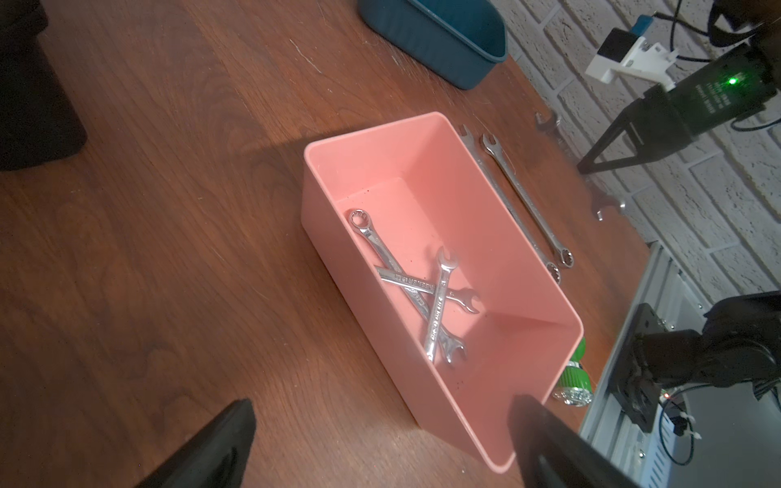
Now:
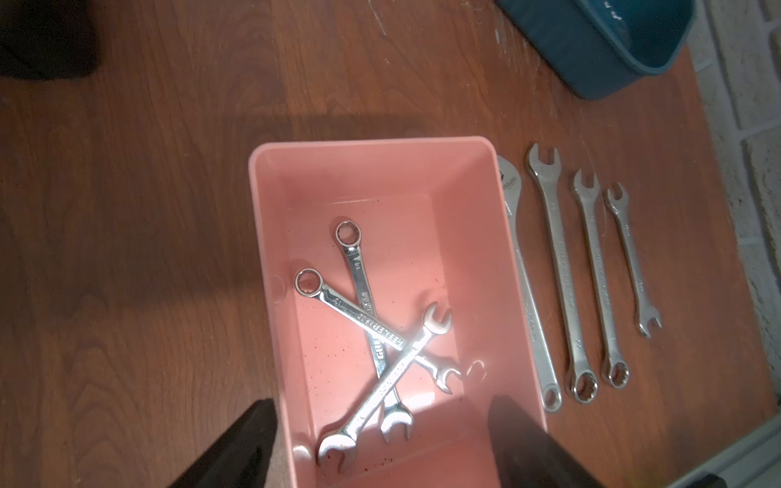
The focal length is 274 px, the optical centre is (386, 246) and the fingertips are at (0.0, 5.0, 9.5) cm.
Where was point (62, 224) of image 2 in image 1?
[102, 294]
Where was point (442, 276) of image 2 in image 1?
[435, 231]
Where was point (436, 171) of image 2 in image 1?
[404, 152]
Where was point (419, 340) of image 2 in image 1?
[444, 279]
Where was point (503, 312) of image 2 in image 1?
[498, 234]
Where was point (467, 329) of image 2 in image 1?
[469, 261]
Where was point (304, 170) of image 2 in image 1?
[328, 165]
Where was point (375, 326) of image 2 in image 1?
[409, 281]
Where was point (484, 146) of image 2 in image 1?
[439, 117]
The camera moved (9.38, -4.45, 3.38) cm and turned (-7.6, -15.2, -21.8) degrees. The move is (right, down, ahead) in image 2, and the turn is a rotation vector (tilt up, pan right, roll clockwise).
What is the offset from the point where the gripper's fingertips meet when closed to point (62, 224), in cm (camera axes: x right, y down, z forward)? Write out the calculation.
Same point in image 1: (102, 294)
Lens distortion: small
Corrected for the turn = (102, 294) rotated by (7.6, 15.2, 21.8) degrees = (228, 176)
Disparity in x = 228 - 62 = 166 px
Pixels from centre = 228 - 386 = -158 px
Depth = (focal length * move right - pixels from centre * move ahead) / disparity = (274 * 9.38 - (-158) * 3.38) / 166 = (2570.12 - (-534.04)) / 166 = 3104.16 / 166 = 18.7 cm
Right of the camera: about -22.3 cm
Down from the camera: about -1.5 cm
Offset = (right, down, depth) - fingertips = (-22.3, -1.5, 18.7) - (0.0, 5.0, 9.5) = (-22.3, -6.5, 9.2) cm
Between the fingers? no
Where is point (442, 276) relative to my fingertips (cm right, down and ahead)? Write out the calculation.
Same point in image 1: (435, 231)
Lens distortion: small
Corrected for the turn = (435, 231) rotated by (7.6, 15.2, 21.8) degrees = (525, 228)
Disparity in x = 525 - 442 = 83 px
Pixels from centre = 525 - 386 = 139 px
Depth = (focal length * move right - pixels from centre * move ahead) / disparity = (274 * 9.38 - 139 * 3.38) / 83 = (2570.12 - 469.82) / 83 = 2100.3 / 83 = 25.3 cm
Right of the camera: about 5.2 cm
Down from the camera: about 2.6 cm
Offset = (right, down, depth) - fingertips = (5.2, 2.6, 25.3) - (0.0, 5.0, 9.5) = (5.2, -2.4, 15.8) cm
Between the fingers? no
